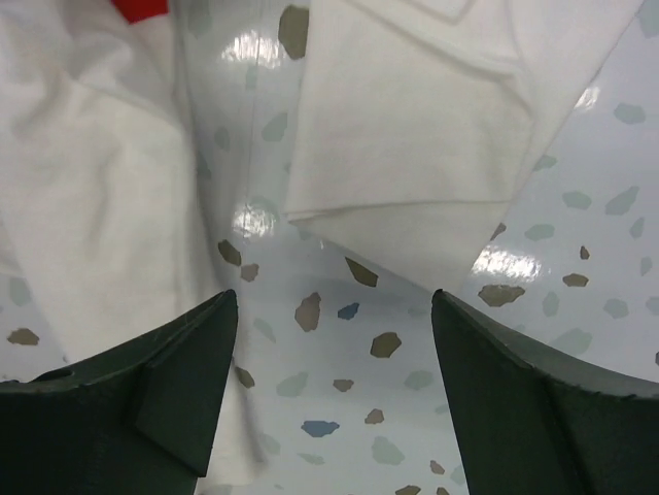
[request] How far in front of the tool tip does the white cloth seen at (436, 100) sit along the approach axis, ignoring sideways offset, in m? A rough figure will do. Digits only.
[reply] 0.07
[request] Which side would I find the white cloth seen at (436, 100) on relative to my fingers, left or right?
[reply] right
